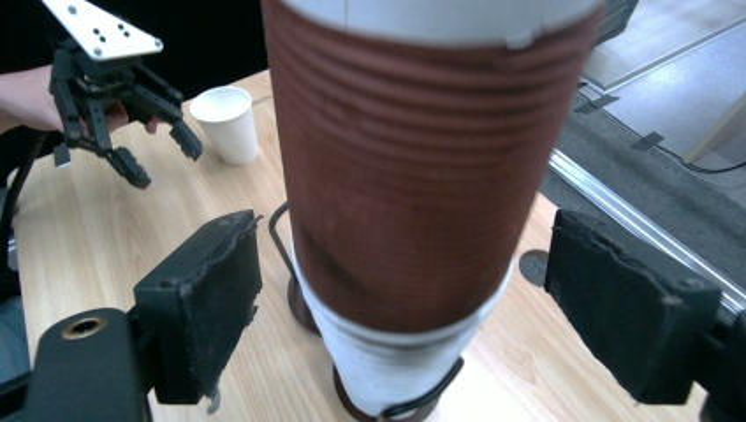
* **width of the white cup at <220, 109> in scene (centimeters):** 6.9
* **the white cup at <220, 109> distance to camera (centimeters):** 52.9
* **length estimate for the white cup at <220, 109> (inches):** 4.2
